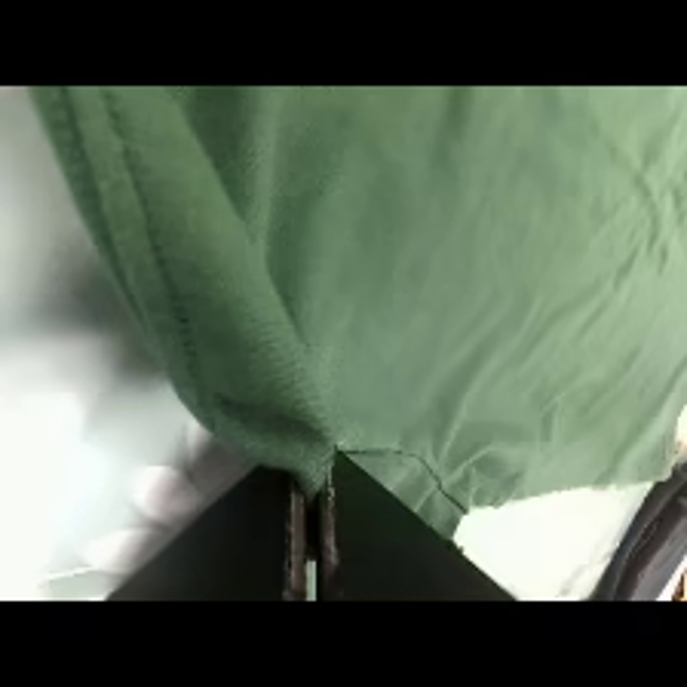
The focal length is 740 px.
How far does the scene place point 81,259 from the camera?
147 millimetres

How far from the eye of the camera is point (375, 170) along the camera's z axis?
206mm

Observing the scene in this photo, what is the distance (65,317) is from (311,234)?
73 millimetres

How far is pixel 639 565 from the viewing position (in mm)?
770

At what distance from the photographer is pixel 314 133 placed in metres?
0.185

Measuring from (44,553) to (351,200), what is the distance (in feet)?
0.398

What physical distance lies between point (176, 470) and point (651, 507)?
0.677 m

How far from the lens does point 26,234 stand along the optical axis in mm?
136

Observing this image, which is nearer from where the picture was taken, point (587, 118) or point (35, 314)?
point (35, 314)

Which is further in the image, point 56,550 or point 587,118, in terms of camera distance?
point 587,118

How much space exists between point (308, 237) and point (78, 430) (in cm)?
7.8

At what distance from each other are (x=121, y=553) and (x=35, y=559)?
0.027 metres

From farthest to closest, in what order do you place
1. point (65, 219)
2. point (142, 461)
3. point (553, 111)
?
point (553, 111), point (142, 461), point (65, 219)

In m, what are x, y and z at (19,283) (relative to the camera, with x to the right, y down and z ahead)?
(-0.057, -0.014, 0.140)

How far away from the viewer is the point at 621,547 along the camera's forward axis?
730 mm

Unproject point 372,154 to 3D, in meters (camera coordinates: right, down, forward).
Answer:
(0.014, -0.055, 0.202)

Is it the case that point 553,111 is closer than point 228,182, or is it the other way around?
point 228,182

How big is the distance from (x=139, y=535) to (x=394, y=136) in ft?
0.428

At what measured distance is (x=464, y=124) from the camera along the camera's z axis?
8.78 inches

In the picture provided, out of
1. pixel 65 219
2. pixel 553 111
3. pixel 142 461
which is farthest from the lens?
pixel 553 111

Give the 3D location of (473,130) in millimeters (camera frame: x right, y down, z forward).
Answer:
(47, -70, 228)

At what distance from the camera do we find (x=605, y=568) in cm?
71.5

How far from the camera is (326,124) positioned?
18.6 cm
